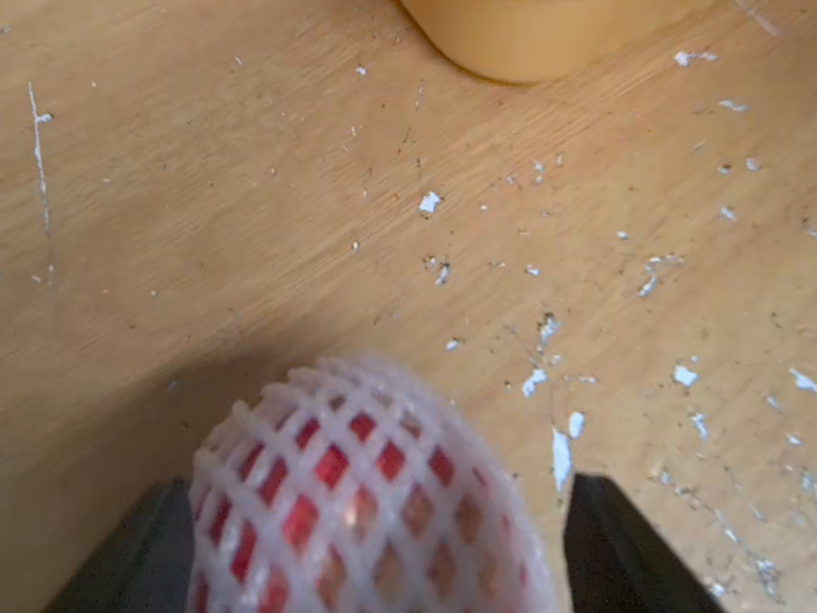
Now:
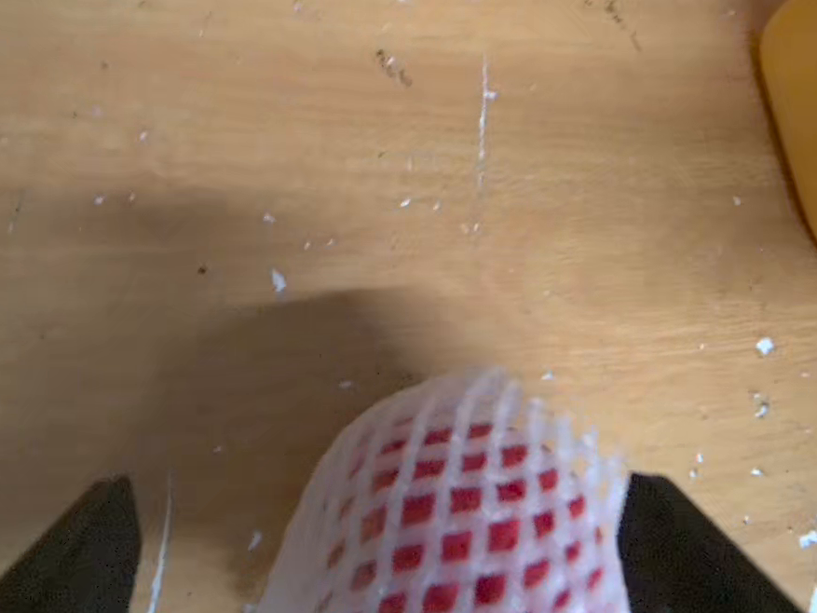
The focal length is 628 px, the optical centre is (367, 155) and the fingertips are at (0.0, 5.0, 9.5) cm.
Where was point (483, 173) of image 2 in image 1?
[50, 206]
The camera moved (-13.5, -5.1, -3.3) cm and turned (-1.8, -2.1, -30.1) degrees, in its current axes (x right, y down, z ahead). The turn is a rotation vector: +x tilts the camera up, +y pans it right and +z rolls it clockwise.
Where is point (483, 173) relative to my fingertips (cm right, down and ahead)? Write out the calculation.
Same point in image 1: (50, 206)
Lens distortion: small
Without the rotation = (50, 206) rotated by (1.8, 2.1, 30.1) degrees = (99, 29)
Disparity in x = 99 - 483 = -384 px
Pixels from centre = 99 - 367 = -268 px
Depth = (focal length * move right - pixels from centre * move ahead) / disparity = (628 * (-13.5) - (-268) * (-3.3)) / (-384) = (-8478 - 884.4) / (-384) = -9362.4 / (-384) = 24.4 cm
Right of the camera = (x - centre x) * depth / focal length = (483 - 367) * 24.4 / 628 = 4.5 cm
Down from the camera = (y - centre y) * depth / focal length = (173 - 155) * 24.4 / 628 = 0.7 cm
Offset = (right, down, depth) - fingertips = (4.5, 0.7, 24.4) - (0.0, 5.0, 9.5) = (4.5, -4.3, 14.9) cm
Between the fingers? no
